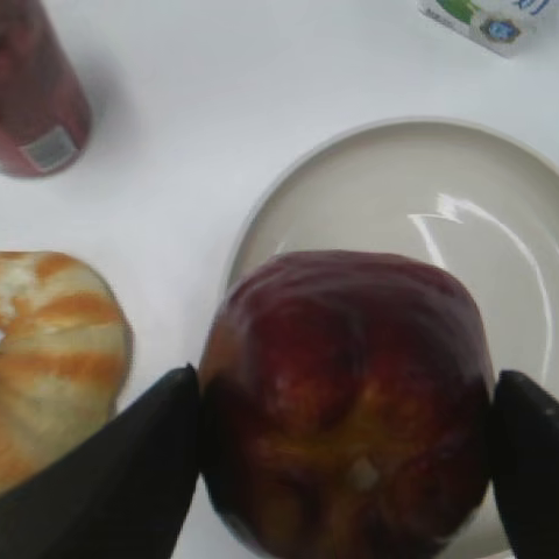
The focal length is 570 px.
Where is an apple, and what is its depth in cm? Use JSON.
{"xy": [345, 384], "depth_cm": 9.3}
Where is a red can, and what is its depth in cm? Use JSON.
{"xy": [12, 87], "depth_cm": 19.6}
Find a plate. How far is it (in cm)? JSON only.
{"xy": [518, 268], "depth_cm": 30.0}
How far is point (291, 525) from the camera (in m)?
0.095
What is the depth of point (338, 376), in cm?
9.3
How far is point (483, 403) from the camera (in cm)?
11.0
